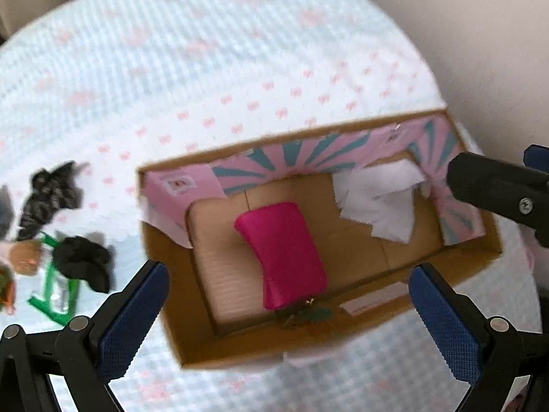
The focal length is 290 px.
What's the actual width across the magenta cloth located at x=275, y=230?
Roughly 56 millimetres.
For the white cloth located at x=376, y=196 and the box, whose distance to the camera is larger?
The white cloth.
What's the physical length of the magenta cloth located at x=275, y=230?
Roughly 97 millimetres.
